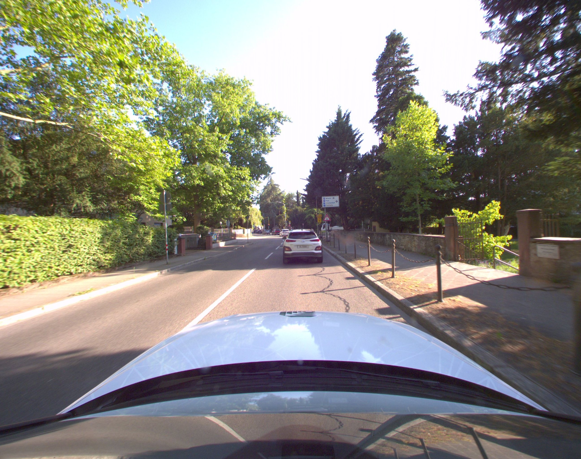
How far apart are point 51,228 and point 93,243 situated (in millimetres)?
1373

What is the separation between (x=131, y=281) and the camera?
7.23 metres

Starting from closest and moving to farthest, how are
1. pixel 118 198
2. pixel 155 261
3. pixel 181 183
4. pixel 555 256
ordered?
pixel 555 256
pixel 155 261
pixel 118 198
pixel 181 183

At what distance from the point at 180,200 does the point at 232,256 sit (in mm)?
8966

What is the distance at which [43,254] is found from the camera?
6372mm

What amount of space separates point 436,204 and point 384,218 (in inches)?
284

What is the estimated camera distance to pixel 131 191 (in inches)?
445

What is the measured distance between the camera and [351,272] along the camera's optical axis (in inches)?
296

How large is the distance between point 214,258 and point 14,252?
320 inches

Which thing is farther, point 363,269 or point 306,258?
point 306,258

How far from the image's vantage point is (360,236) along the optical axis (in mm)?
20463

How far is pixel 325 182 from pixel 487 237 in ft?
63.1

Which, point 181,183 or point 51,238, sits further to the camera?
point 181,183

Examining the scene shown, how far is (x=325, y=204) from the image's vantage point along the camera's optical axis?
2374 centimetres

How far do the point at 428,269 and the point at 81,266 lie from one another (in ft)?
39.5

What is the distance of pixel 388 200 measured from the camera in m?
19.6

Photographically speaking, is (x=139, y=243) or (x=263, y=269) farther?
(x=139, y=243)

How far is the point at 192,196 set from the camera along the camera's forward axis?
70.0 ft

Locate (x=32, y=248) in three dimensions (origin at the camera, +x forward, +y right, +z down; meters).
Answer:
(6.12, -7.38, 0.57)

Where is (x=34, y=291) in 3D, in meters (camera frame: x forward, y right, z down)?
(6.02, -7.20, 1.72)

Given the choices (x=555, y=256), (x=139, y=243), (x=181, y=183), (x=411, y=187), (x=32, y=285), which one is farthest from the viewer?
(x=181, y=183)

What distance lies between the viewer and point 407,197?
54.1ft

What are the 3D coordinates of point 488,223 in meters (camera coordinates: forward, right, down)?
(10.42, 9.29, -0.24)
